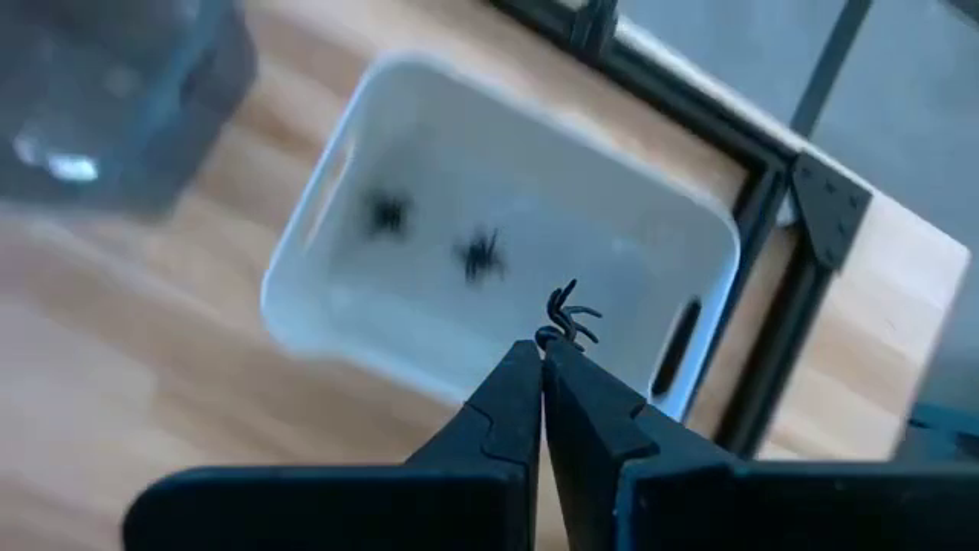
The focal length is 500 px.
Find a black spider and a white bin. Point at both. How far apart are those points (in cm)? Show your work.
Black spider: pixel (481, 259), depth ≈ 30.1 cm
White bin: pixel (372, 300), depth ≈ 28.8 cm
Gap in the image plane ≈ 6.7 cm
Depth gap = 30.1 − 28.8 = 1.3 cm
Total distance = √(gap in the image plane² + depth gap²) = √(6.7² + 1.3²) = 6.8 cm
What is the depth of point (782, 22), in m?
1.369
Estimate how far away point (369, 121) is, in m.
0.243
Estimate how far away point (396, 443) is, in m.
0.289
